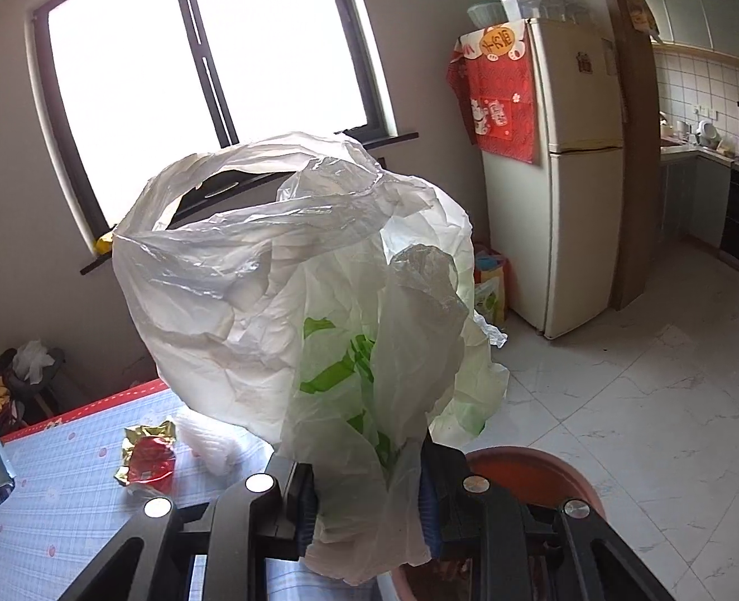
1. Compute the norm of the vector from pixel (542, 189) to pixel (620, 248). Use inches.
around 24.8 inches
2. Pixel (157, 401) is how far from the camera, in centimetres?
around 57.9 centimetres
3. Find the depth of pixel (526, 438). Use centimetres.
around 108.8 centimetres
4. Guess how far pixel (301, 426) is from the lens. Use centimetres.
around 8.1 centimetres
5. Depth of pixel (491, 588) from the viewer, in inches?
around 1.5 inches
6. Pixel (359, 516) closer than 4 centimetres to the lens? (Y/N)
N
